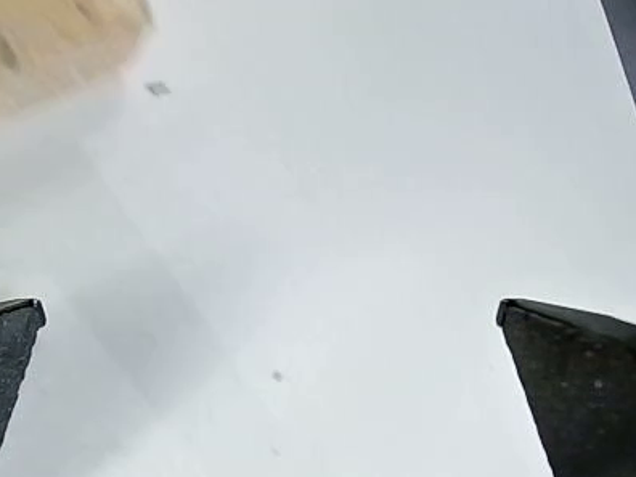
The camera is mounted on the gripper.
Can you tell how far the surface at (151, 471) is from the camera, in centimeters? 10.2 cm
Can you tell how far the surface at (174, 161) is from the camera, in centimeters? 12.5 cm
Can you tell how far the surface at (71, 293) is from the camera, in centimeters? 10.0 cm
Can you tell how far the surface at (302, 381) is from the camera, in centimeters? 13.6 cm
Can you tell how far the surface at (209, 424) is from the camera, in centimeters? 11.4 cm
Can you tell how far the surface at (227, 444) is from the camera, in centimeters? 11.6 cm
